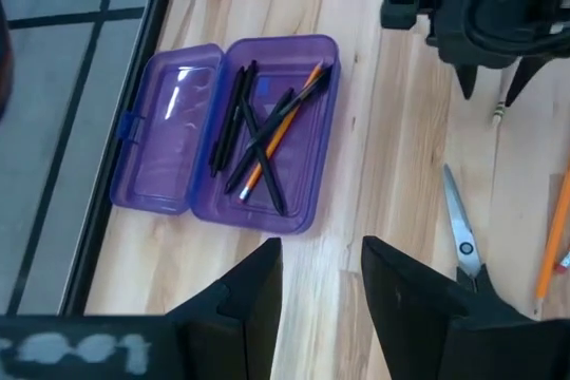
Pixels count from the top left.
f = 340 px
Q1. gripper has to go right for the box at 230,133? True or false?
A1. False.

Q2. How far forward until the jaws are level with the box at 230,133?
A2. Still 30.7 cm.

